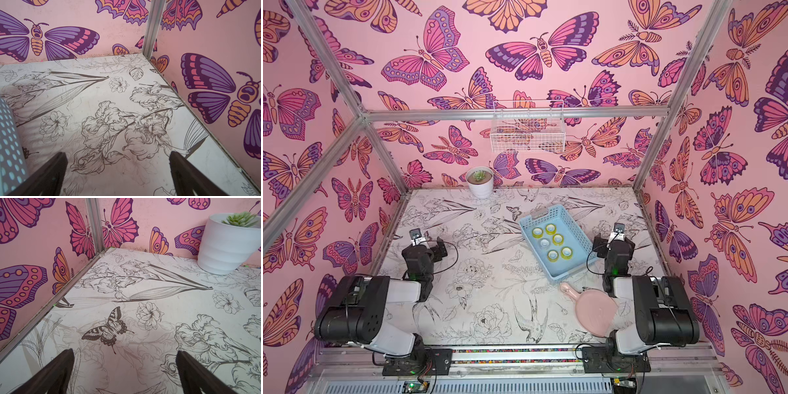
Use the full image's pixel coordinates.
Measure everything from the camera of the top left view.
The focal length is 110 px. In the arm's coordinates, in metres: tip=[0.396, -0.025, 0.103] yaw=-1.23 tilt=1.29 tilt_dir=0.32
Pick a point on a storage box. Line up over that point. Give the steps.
Storage box: at (6, 127)
Going straight down, the gripper lands at: (114, 184)
Offset right in the picture ≈ -0.152 m
Offset up in the picture ≈ 0.047 m
Picture right, in the arm's axes = (cos(yaw), sin(yaw)) = (cos(-1.23), sin(-1.23)) = (0.334, -0.942)
Picture up, in the arm's axes = (-sin(yaw), cos(yaw)) = (0.942, 0.334)
Move = offset right * picture right + offset up * picture up = -0.152 * (0.334, -0.942) + 0.047 * (0.942, 0.334) = (-0.006, 0.159) m
Target = tip + move = (0.396, -0.025) + (-0.006, 0.159) = (0.390, 0.134) m
Length of the move = sqrt((-0.006)^2 + 0.159^2) = 0.159 m
Lined up already (within 0.02 m)? 0.159 >= 0.02, so no
